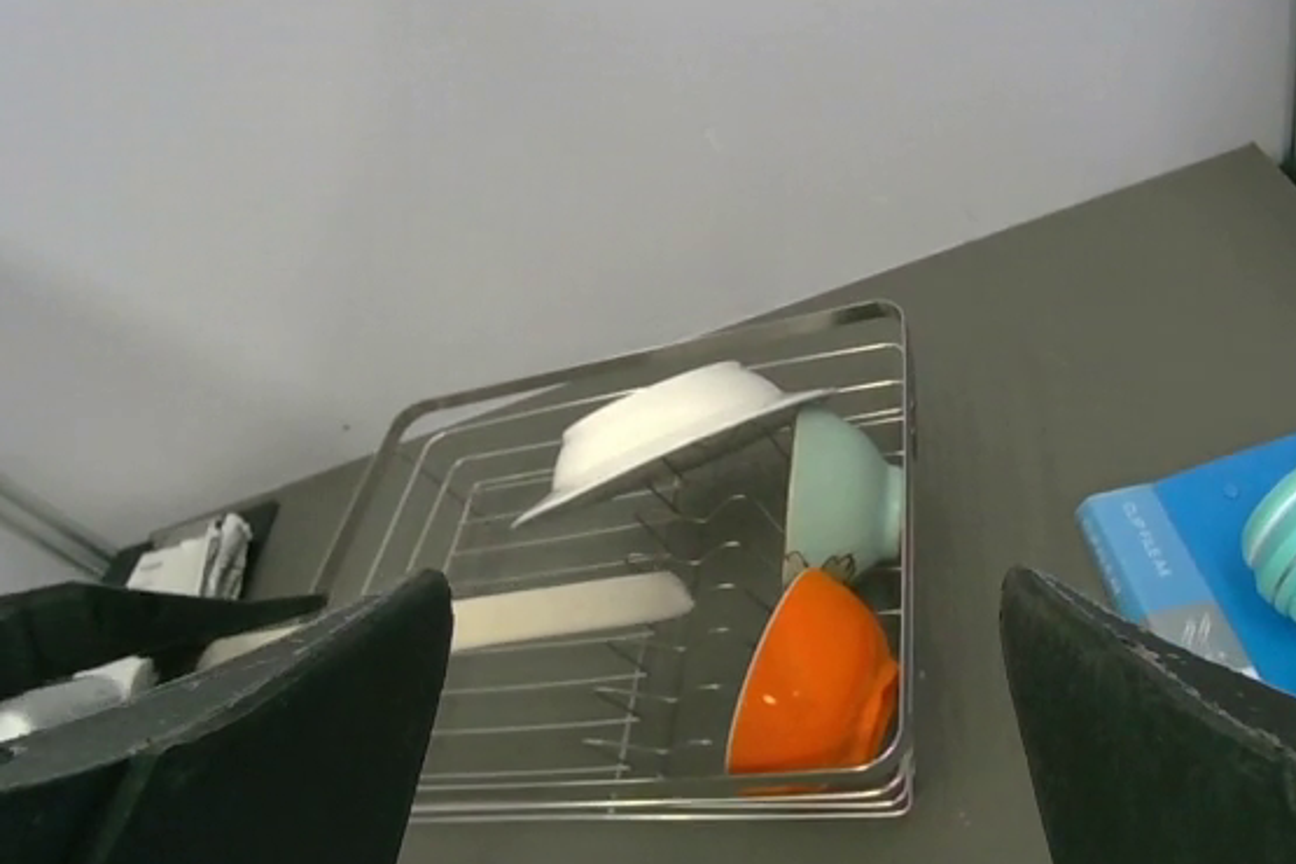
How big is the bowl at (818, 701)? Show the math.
Real size ≈ 8.6 cm
Opposite edges: (791, 770), (857, 598)
Apparent size = √((857 - 791)² + (770 - 598)²) = 184 px
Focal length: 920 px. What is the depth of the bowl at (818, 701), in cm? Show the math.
Depth = focal length · real size / apparent size = 920 · 8.6 / 184 = 43.0 cm
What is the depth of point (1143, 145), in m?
0.711
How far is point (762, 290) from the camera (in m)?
0.789
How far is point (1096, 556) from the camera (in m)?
0.530
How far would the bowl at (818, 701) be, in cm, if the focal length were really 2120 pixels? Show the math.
Depth = focal length · real size / apparent size = 2120 · 8.6 / 184 = 99.1 cm
